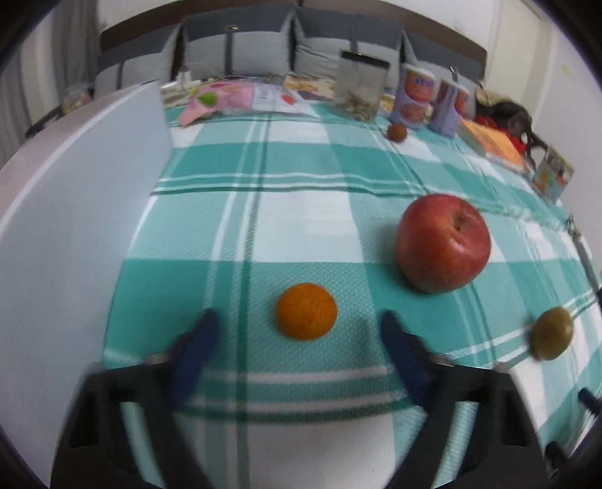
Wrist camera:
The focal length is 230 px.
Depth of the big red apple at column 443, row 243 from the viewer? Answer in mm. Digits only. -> 112
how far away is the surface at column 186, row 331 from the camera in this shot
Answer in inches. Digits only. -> 4.7
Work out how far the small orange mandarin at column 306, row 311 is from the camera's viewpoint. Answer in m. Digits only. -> 0.111
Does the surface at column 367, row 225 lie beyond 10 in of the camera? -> no
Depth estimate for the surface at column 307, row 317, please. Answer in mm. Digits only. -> 110
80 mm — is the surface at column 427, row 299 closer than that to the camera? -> no
